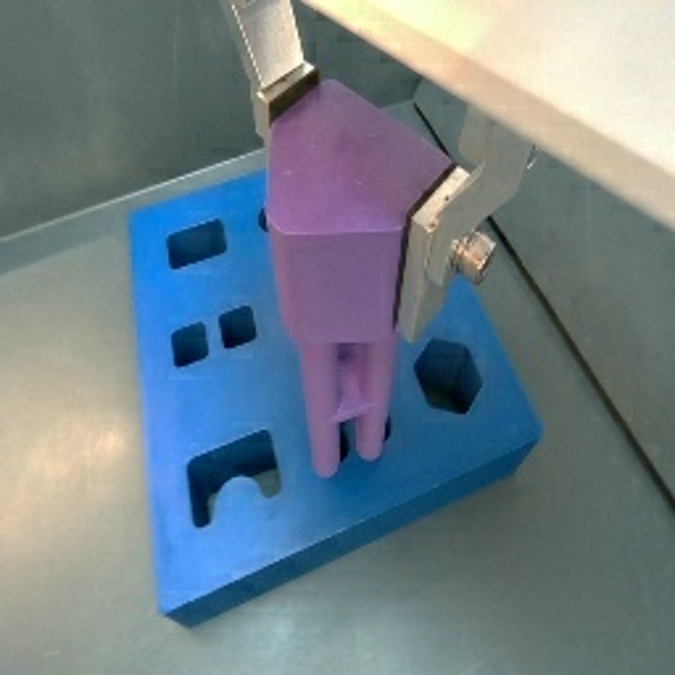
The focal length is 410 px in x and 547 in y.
depth reading for the spot at <151, 433> ... 24.3cm
how much farther the spot at <243, 275> is than the spot at <262, 391> ... 3.9cm
est. distance the spot at <243, 275> to the spot at <77, 370> ... 14.7cm
